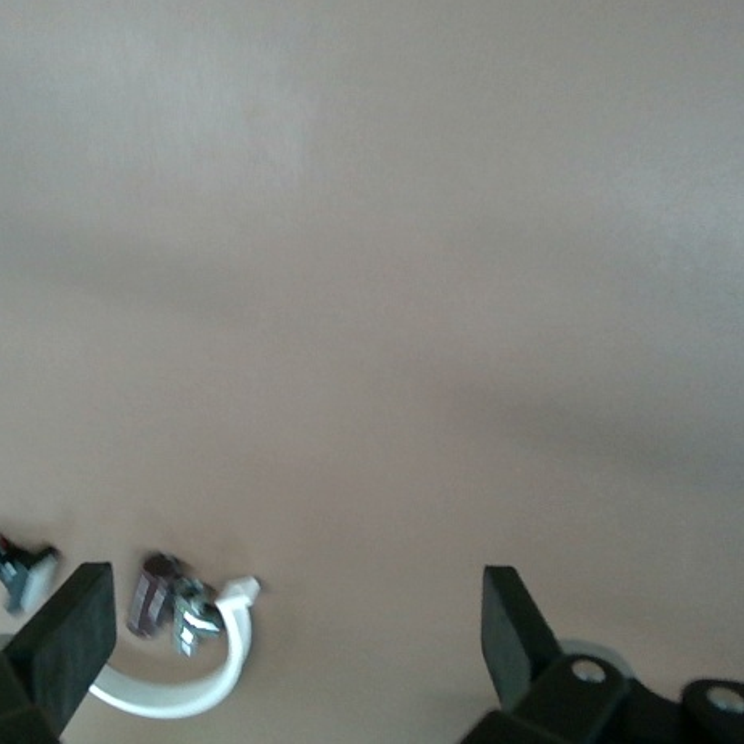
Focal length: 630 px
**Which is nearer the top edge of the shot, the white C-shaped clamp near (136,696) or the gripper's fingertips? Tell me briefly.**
The gripper's fingertips are nearer the top of the shot than the white C-shaped clamp near (136,696).

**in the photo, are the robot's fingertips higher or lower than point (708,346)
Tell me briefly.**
In the photo, the robot's fingertips appear lower than point (708,346).

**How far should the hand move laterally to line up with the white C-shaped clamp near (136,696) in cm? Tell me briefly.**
Something like 15.9 centimetres to the left.

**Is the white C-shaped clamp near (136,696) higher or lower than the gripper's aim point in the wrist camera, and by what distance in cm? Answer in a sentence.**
I'd say 24.6 centimetres down.

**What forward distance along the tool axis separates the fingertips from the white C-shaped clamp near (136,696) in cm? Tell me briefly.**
Something like 33.4 centimetres.

